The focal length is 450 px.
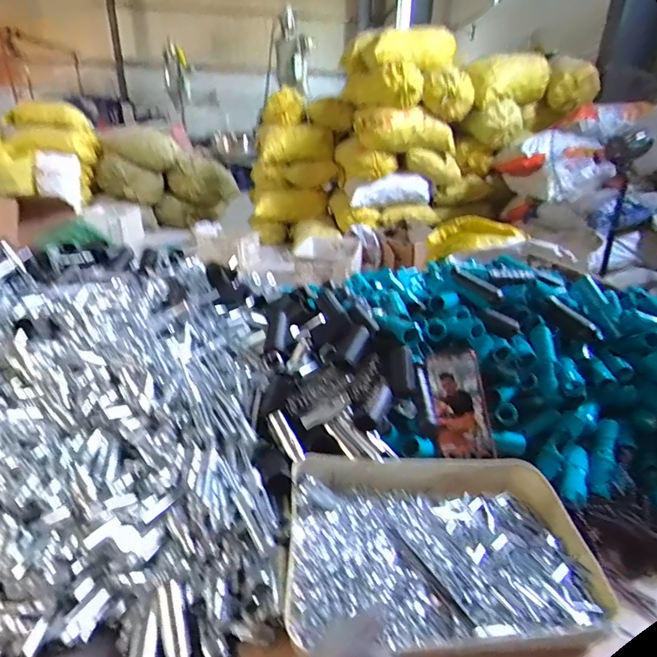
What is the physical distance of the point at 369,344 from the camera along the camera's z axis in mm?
632

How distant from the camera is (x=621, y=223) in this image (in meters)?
2.241

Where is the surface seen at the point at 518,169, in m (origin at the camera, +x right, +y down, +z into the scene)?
(1.093, -0.916, 2.592)

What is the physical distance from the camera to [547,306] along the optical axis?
741mm

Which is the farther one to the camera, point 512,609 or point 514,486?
point 514,486

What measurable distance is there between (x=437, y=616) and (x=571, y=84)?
2660 mm

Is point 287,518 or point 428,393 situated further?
point 428,393

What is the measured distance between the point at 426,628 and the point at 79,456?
423 mm

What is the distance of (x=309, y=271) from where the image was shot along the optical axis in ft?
9.184

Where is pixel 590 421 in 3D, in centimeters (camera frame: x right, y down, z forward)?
(37.7, 13.4, 63.9)

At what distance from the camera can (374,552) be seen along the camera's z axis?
48.1 cm

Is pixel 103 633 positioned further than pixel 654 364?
No

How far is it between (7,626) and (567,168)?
8.437 feet

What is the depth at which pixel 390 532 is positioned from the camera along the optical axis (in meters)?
0.514

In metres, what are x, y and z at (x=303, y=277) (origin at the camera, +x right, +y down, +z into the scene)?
(-0.156, -0.319, 2.807)

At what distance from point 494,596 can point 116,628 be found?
14.95 inches

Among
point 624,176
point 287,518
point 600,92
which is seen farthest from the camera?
point 600,92

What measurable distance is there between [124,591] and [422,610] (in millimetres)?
304

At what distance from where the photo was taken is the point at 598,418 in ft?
2.123

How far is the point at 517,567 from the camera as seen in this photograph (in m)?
0.477

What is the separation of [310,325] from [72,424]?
333mm

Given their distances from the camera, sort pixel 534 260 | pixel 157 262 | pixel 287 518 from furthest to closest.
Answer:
pixel 534 260
pixel 157 262
pixel 287 518

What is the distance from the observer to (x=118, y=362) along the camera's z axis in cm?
61.5
